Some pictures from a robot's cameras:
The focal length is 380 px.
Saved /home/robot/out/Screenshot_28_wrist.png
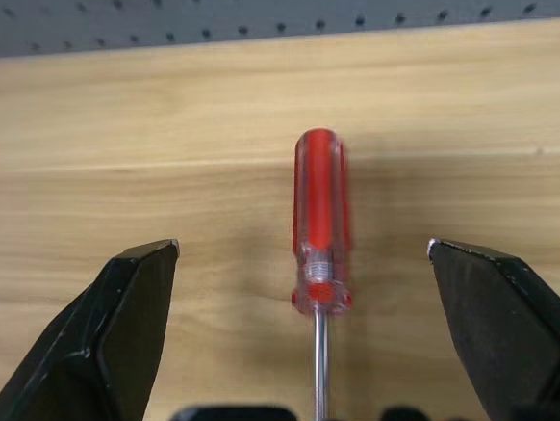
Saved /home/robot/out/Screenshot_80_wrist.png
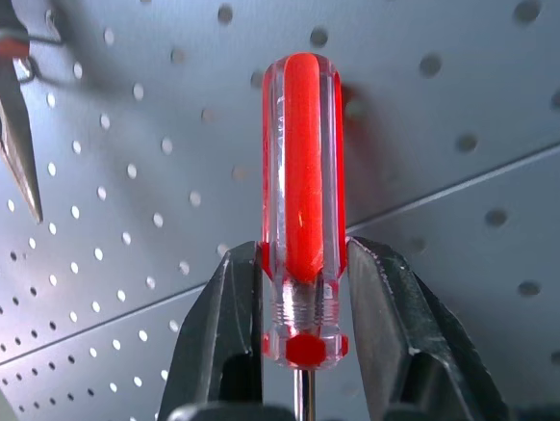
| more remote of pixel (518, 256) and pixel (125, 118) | Pixel (125, 118). |
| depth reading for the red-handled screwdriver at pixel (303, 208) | 10.2 centimetres. |
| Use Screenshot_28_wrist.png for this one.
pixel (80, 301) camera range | 6.7 centimetres. |
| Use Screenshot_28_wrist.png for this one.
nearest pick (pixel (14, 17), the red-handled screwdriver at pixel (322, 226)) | The red-handled screwdriver at pixel (322, 226). |
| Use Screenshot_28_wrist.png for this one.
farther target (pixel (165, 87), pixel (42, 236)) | Pixel (165, 87). |
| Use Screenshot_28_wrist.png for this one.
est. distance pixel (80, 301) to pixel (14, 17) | 24.8 centimetres. |
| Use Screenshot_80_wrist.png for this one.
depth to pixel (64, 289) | 21.2 centimetres. |
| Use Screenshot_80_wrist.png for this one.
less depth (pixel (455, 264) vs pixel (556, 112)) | Pixel (556, 112). |
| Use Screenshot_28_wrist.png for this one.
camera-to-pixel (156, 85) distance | 22.0 centimetres. |
